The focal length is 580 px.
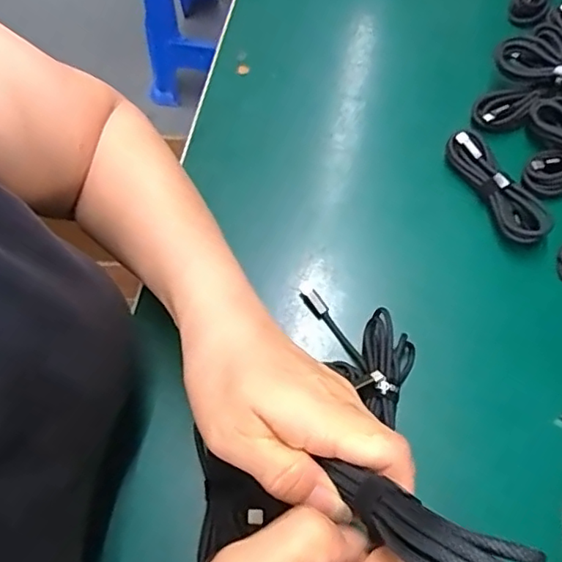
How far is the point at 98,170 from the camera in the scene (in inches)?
13.58

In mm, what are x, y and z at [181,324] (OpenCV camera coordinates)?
(-47, 21, 276)

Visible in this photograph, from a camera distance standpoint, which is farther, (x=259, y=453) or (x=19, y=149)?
(x=19, y=149)

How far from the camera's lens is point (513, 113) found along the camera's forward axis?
0.489m

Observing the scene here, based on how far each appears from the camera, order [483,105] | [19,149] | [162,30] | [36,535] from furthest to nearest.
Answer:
[162,30], [483,105], [19,149], [36,535]

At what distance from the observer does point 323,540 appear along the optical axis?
0.632ft

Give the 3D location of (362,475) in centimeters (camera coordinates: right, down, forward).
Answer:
(3.2, 7.7, 22.2)

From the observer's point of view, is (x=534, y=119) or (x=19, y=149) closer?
(x=19, y=149)

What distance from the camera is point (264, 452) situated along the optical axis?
0.745ft

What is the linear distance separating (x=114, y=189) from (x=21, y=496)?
171 mm

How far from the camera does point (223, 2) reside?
1716 mm

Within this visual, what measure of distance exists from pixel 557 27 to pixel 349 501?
0.487 meters

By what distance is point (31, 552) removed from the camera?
0.267 m

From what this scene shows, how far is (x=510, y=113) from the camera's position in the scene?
0.490m

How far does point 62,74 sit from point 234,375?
218mm

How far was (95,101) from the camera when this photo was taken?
0.361 m

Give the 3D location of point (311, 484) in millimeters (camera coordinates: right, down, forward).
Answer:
(12, 82, 226)

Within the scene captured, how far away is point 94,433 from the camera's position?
0.299m

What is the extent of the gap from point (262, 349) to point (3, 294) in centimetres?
11.0

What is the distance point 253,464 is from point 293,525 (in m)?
0.038

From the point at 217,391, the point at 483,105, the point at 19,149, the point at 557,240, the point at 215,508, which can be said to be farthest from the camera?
the point at 483,105

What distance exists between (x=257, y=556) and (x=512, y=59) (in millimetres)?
464

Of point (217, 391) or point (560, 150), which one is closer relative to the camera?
point (217, 391)
